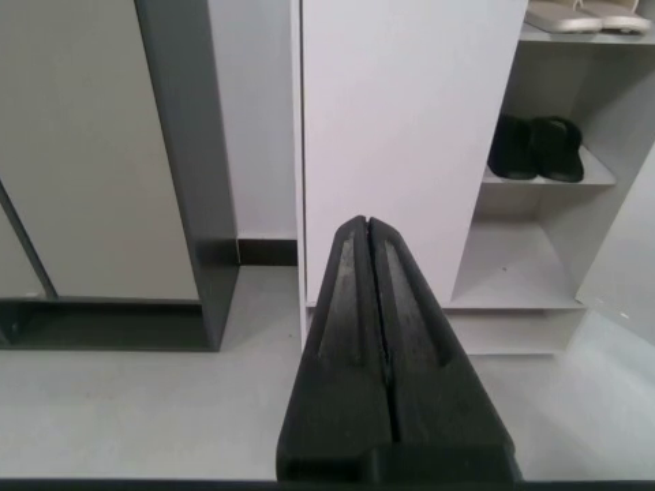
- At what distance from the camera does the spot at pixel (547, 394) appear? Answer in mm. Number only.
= 780
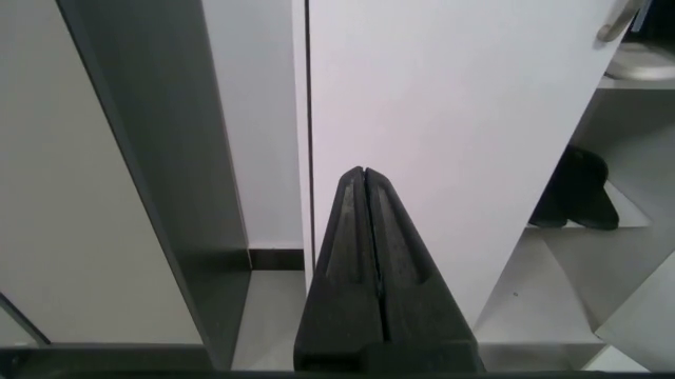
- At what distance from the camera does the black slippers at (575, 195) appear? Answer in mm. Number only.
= 488
